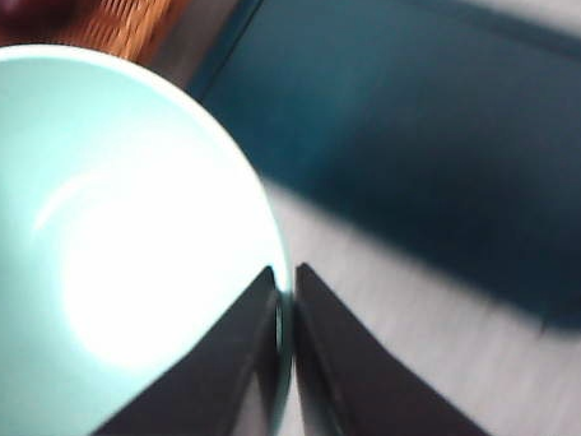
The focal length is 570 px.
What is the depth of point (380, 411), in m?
0.071
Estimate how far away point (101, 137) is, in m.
0.161
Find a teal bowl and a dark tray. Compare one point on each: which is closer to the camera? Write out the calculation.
Teal bowl: pixel (68, 218), depth ≈ 17.5 cm
Dark tray: pixel (505, 147), depth ≈ 31.5 cm
Comparison: 17.5 < 31.5
Closer to the camera: teal bowl
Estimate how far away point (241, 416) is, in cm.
7.7
